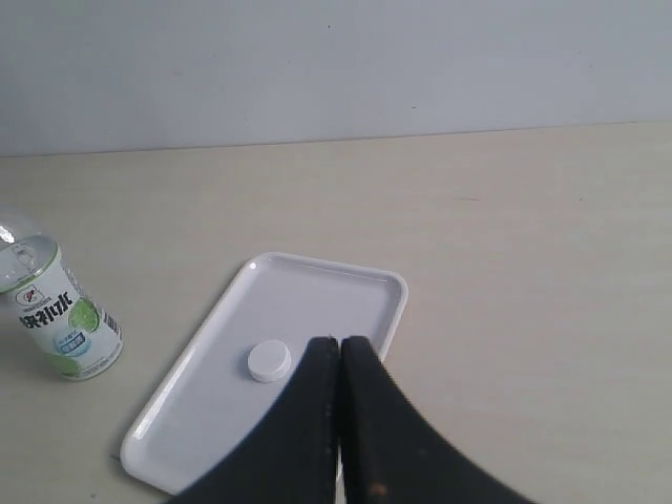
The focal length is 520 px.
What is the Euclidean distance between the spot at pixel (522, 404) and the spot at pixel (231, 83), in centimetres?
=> 55.6
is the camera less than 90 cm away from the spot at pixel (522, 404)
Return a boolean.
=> True
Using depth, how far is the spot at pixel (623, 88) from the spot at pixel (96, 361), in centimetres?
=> 66.5
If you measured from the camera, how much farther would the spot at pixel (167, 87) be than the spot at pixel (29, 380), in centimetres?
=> 22.0
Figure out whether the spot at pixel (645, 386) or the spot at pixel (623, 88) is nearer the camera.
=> spot at pixel (645, 386)
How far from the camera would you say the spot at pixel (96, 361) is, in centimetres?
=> 52.0
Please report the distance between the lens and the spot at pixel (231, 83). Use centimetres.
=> 73.5
